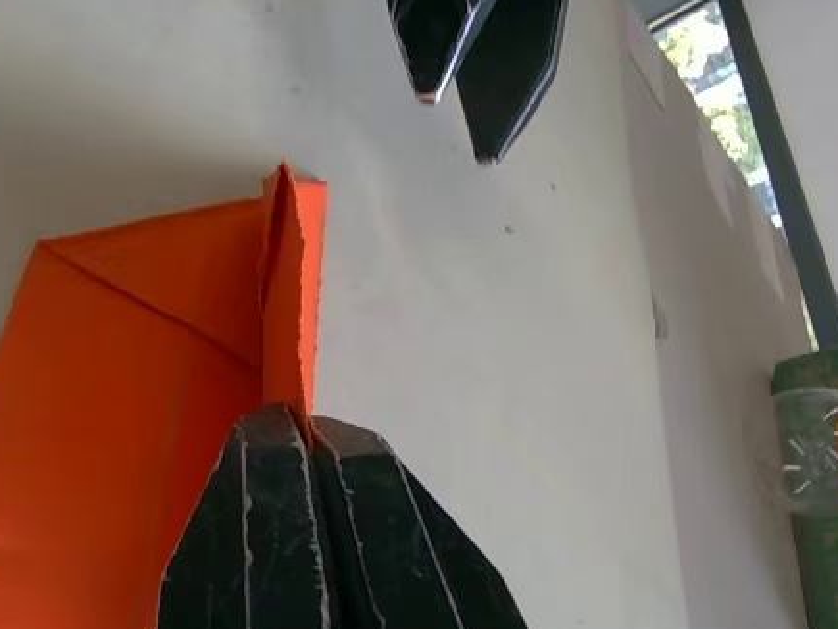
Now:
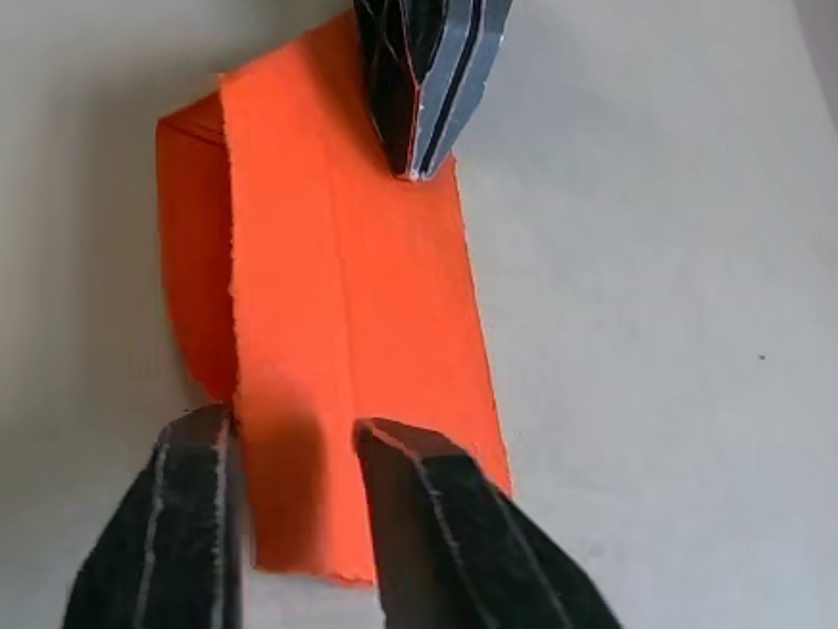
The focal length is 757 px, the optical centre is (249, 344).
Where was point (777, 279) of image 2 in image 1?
[592, 572]
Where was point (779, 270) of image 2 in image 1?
[596, 564]
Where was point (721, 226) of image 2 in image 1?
[555, 508]
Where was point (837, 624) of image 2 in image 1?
out of view
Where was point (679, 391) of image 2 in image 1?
out of view
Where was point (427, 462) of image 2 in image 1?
on the gripper
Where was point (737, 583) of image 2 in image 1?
out of view
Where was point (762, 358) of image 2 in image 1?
out of view
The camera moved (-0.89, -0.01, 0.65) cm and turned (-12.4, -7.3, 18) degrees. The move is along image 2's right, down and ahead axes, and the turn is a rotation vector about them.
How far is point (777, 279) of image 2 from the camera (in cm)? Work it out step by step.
In image 1: (592, 572)
Lens distortion: too large to triangulate
Depth: about 22.5 cm
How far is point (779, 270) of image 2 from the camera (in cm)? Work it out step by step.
In image 1: (596, 564)
Lens distortion: too large to triangulate
Depth: about 22.8 cm
